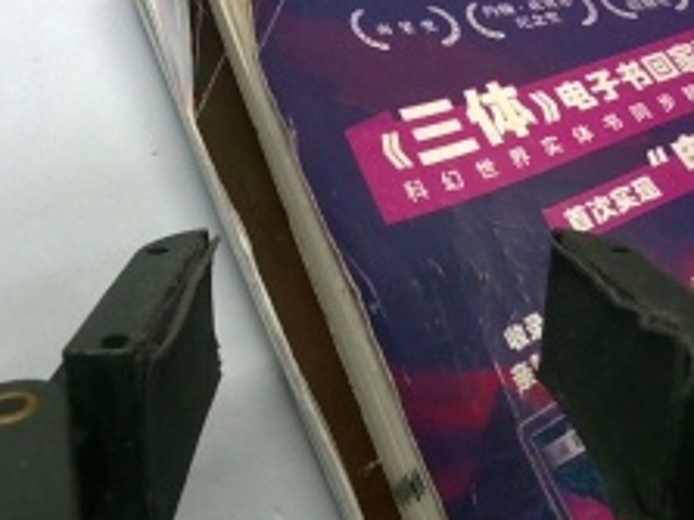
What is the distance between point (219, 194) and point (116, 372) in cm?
7.7

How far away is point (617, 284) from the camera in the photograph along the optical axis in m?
0.082

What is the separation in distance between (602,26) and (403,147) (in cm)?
7.9

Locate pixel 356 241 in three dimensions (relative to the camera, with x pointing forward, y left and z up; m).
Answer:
(0.138, -0.002, 0.004)

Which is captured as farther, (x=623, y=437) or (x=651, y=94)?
(x=651, y=94)

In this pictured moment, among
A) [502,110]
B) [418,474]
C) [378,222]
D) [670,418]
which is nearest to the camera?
[670,418]

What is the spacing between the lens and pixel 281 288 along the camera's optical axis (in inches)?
5.31

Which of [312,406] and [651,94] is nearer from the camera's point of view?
[312,406]

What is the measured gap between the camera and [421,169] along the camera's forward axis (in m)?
0.150

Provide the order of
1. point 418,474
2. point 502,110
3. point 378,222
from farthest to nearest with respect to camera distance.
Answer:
point 502,110 > point 378,222 > point 418,474

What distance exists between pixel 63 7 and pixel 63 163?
0.052 m

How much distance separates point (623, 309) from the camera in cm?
7.8

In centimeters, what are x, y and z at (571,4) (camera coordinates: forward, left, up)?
(18.8, -6.3, 7.2)

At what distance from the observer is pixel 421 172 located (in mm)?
150

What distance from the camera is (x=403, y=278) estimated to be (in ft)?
0.450

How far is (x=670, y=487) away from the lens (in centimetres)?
7.1

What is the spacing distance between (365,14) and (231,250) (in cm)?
6.9

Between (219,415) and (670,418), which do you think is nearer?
(670,418)

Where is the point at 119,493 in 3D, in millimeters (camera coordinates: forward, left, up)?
(69, 23, -24)

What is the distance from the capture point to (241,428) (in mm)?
129

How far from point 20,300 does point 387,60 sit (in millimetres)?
98

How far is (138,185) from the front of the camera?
0.494ft

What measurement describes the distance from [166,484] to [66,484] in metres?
0.020
